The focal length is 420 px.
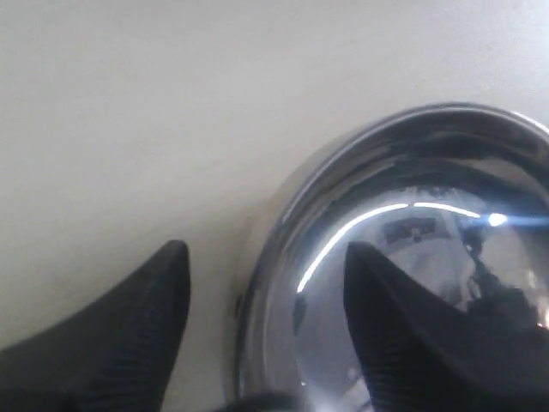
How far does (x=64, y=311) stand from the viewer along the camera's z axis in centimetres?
14.7

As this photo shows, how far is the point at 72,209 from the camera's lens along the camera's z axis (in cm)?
14.7

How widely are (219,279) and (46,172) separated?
2.80 inches

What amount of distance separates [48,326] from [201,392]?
59mm

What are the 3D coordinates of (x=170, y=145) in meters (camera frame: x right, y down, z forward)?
(-0.038, -0.015, 0.158)

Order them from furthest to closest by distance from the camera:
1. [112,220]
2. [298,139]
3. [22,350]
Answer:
[298,139]
[112,220]
[22,350]

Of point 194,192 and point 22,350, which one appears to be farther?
point 194,192

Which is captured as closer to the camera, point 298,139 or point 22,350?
point 22,350

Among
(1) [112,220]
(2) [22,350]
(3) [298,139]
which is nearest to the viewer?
(2) [22,350]

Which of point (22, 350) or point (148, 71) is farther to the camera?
point (148, 71)

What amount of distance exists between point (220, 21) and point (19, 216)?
102 millimetres

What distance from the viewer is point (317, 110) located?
17.7cm

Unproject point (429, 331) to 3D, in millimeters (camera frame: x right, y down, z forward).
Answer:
(28, 26, 75)

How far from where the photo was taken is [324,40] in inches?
7.08

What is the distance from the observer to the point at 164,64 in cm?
15.9

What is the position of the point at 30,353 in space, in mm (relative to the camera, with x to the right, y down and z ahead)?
(-36, 24, 63)

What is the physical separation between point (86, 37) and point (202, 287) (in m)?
0.100

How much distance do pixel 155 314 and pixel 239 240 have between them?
7.6cm

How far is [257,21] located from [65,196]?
3.89 inches

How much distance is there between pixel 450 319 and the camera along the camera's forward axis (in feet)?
0.266

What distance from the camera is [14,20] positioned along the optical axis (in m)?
0.146

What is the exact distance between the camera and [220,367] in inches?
6.29

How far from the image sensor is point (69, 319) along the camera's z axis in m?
0.076
